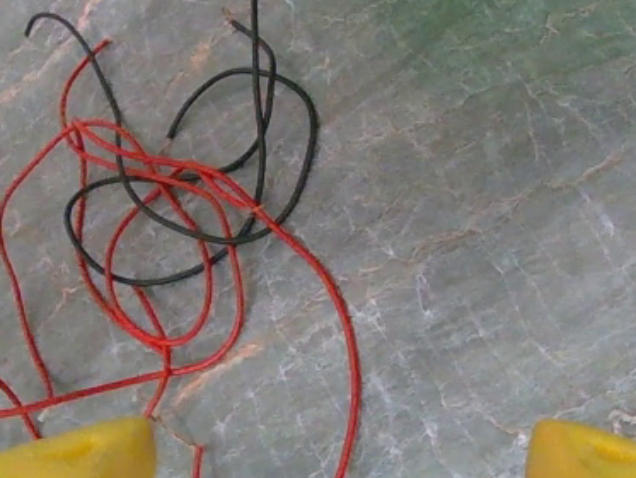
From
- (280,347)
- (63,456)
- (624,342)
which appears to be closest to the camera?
(63,456)

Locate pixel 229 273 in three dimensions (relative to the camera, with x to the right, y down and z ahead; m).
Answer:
(-0.043, 0.017, 0.328)

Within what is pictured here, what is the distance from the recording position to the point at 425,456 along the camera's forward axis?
0.262 meters

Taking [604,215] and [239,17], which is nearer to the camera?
[604,215]

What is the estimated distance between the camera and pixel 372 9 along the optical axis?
0.322 metres

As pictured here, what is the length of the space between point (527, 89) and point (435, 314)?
102 millimetres

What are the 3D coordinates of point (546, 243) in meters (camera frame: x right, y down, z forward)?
(0.089, 0.002, 0.257)

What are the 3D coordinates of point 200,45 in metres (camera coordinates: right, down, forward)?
(-0.066, -0.110, 0.374)

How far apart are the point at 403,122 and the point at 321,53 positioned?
0.206 ft

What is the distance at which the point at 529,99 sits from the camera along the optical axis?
0.273m

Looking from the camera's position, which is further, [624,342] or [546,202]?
[546,202]

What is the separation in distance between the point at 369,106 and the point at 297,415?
143 millimetres

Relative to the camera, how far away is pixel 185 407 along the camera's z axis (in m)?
0.323

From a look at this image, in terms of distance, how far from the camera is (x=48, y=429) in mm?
362

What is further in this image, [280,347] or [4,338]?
[4,338]

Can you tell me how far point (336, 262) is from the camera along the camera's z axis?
0.301 m

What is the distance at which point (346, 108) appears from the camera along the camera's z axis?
31.7cm

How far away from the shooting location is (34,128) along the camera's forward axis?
42.9 centimetres

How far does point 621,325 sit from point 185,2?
295 mm

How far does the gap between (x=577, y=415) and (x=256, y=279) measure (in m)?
0.153

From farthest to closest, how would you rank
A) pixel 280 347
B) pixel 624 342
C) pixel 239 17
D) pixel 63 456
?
1. pixel 239 17
2. pixel 280 347
3. pixel 624 342
4. pixel 63 456

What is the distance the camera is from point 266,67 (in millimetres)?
349

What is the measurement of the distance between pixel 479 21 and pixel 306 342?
0.536 feet
